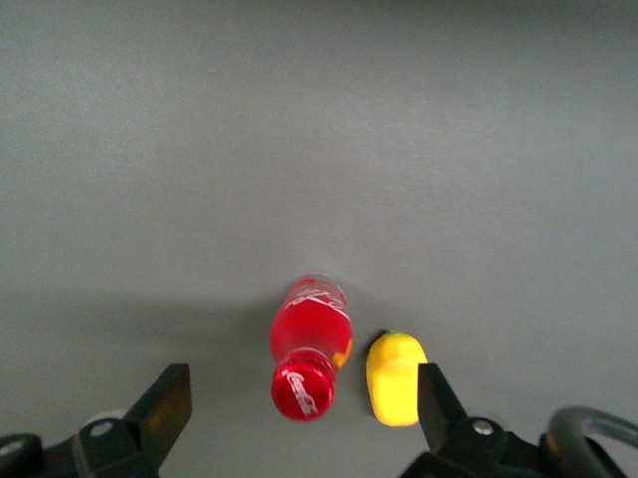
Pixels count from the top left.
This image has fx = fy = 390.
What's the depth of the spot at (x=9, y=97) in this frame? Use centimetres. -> 33.4 centimetres
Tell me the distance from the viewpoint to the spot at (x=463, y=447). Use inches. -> 3.5 inches
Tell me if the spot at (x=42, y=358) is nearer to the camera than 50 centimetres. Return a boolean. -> true
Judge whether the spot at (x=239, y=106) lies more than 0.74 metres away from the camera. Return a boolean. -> false
